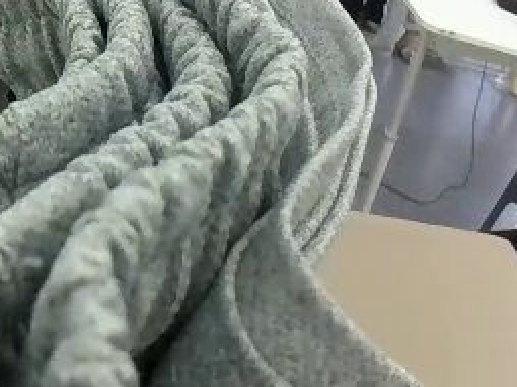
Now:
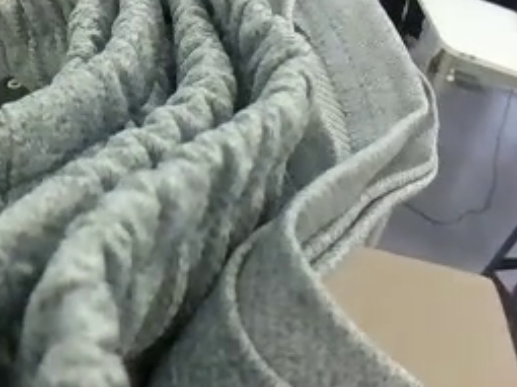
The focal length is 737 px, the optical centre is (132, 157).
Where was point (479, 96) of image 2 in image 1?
[443, 75]
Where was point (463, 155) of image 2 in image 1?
[433, 134]
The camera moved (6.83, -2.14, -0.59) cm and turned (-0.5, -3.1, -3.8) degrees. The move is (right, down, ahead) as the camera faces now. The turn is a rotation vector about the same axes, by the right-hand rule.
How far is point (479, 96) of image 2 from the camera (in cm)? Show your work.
Match in image 1: (443, 75)
Lens distortion: too large to triangulate
Depth by eye ≈ 378.9 cm
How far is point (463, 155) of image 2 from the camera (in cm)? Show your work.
Match in image 1: (433, 134)
Lens distortion: too large to triangulate
Depth by eye ≈ 311.0 cm
